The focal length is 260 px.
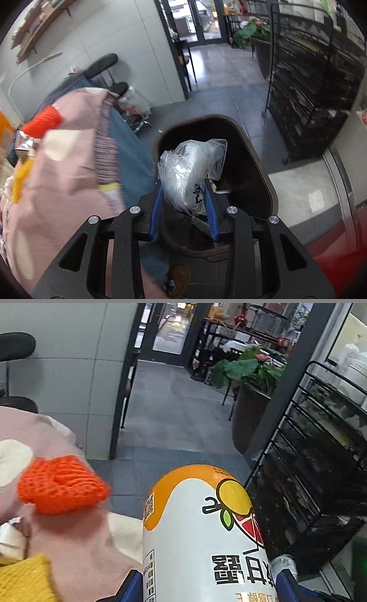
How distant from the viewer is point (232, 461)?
6.003 ft

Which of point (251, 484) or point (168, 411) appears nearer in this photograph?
point (251, 484)

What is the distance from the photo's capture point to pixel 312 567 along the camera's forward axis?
106.1 centimetres

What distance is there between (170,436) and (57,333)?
1.364 m

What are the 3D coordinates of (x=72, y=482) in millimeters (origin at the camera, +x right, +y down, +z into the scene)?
(-94, 21, 208)

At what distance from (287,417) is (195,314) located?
138.78 inches

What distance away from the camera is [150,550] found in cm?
11.1

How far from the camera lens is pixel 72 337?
3.478ft

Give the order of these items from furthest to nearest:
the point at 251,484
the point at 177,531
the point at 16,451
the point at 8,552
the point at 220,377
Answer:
1. the point at 220,377
2. the point at 251,484
3. the point at 16,451
4. the point at 8,552
5. the point at 177,531

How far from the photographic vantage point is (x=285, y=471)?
1.069 meters

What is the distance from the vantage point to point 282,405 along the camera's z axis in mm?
1544

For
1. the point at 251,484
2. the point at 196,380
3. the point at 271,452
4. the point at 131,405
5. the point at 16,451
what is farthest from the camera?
the point at 196,380

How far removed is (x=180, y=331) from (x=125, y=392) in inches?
130.46

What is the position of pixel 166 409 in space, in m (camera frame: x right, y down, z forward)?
(-0.179, -0.446, 2.691)

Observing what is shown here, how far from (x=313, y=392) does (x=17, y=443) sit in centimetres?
100.8

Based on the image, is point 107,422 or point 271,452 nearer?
point 271,452

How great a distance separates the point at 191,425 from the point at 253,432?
66.5 centimetres

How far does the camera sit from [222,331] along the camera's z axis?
391.6 cm

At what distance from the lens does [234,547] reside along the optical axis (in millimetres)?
101

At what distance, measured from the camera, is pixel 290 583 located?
0.299ft

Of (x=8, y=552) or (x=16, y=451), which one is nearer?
(x=8, y=552)

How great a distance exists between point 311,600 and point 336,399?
3.077 ft

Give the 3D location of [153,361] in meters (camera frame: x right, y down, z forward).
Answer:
(-0.536, -1.561, 4.304)
